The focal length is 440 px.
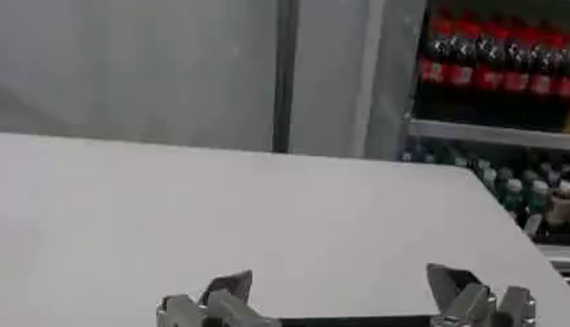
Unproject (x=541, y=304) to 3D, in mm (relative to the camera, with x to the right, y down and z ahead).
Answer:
(240, 132, 384)

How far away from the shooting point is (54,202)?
502 mm

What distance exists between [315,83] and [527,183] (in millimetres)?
818

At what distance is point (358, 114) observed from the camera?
5.434 ft

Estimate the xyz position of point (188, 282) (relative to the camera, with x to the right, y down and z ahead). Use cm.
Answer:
(-8.3, 10.4, 39.4)

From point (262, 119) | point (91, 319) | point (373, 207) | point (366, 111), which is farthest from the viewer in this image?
point (262, 119)

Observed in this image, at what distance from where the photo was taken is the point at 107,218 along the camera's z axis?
0.480m

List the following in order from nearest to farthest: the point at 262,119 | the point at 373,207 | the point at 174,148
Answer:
the point at 373,207, the point at 174,148, the point at 262,119

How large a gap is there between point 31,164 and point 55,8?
48.54 inches

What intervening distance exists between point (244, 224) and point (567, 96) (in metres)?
0.960

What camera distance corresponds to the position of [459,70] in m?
1.016

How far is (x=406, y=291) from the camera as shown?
1.295 ft

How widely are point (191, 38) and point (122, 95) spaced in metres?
0.343

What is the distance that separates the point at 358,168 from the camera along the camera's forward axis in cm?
63.4

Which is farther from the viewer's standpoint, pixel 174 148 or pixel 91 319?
pixel 174 148

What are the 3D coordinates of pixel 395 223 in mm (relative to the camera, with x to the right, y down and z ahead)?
(130, 70, 503)

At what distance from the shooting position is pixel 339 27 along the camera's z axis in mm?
1577

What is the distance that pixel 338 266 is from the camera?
0.425 m

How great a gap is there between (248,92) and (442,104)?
0.821 metres

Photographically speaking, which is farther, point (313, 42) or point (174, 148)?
point (313, 42)

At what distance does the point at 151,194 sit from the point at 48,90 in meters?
1.404

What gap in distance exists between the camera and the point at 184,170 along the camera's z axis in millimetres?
595

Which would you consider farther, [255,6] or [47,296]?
[255,6]
